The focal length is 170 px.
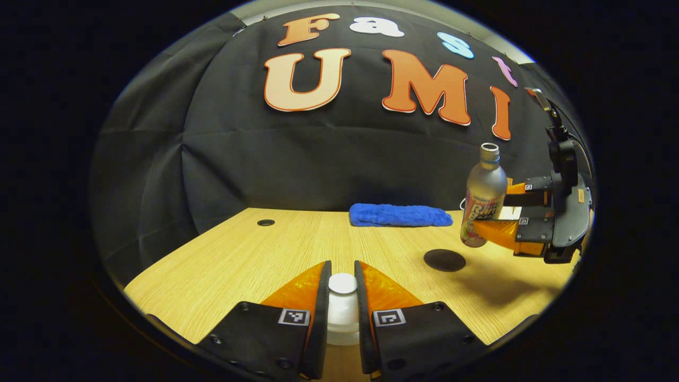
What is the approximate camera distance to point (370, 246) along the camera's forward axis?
0.37 metres

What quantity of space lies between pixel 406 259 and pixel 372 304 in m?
0.26

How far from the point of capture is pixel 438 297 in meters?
0.18

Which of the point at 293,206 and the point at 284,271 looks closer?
the point at 284,271

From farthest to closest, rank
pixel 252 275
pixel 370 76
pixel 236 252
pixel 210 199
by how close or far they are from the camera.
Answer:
1. pixel 210 199
2. pixel 370 76
3. pixel 236 252
4. pixel 252 275

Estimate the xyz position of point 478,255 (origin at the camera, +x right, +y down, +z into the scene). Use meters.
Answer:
(0.315, 0.157, 0.265)

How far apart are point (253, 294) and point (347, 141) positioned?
0.52 m

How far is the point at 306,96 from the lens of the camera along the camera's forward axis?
0.46 metres

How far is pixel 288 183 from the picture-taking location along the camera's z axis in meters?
0.58

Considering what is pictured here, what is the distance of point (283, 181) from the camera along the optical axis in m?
0.57

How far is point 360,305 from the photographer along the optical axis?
3.19 inches

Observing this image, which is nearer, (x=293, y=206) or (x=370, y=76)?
(x=370, y=76)

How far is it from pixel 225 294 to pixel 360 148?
551 mm

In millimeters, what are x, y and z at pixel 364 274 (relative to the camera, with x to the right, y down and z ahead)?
(20, 73, 122)

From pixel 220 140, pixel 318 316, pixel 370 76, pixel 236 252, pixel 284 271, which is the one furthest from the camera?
pixel 220 140

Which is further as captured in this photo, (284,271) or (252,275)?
(284,271)

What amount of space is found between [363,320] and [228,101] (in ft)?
2.42

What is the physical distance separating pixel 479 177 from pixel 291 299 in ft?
0.79

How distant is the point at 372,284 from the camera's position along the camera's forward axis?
107mm

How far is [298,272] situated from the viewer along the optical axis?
0.864ft

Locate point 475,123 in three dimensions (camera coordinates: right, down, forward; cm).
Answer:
(53.0, -31.9, 44.7)

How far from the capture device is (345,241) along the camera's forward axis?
0.40 metres

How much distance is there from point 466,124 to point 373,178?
1.462 ft
